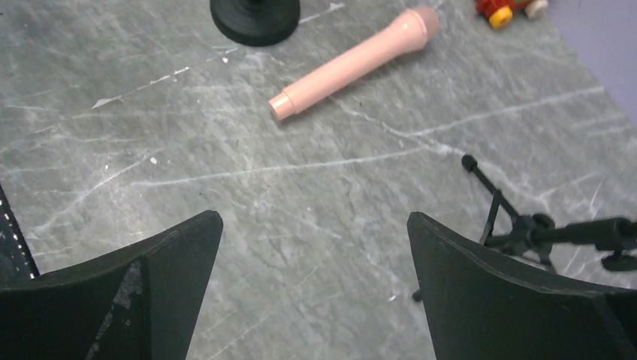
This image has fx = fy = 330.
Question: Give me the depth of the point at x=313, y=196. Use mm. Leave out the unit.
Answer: 358

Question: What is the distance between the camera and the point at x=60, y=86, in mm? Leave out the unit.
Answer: 348

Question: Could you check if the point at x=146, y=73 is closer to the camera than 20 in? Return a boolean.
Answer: true

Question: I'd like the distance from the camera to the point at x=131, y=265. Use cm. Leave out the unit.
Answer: 8.3

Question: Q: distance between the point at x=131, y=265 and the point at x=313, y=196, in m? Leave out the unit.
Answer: 0.278

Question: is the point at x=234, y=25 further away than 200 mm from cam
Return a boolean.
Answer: true

